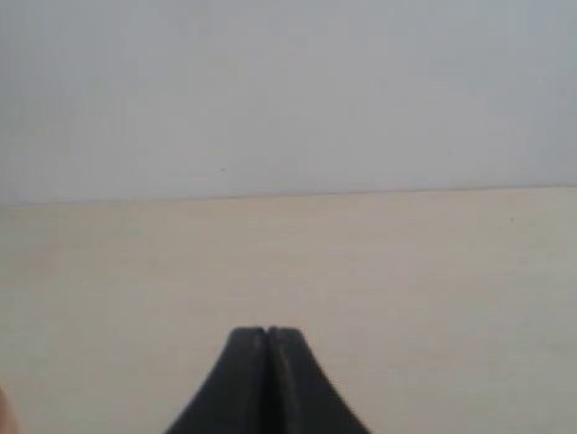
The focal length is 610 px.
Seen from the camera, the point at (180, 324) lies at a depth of 486 millimetres.
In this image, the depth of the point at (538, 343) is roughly 466 millimetres.
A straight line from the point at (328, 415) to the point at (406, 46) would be 589 millimetres long.
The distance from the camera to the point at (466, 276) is 548 millimetres.
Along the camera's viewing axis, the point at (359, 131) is 668 millimetres out.
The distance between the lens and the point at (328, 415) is 85 millimetres.
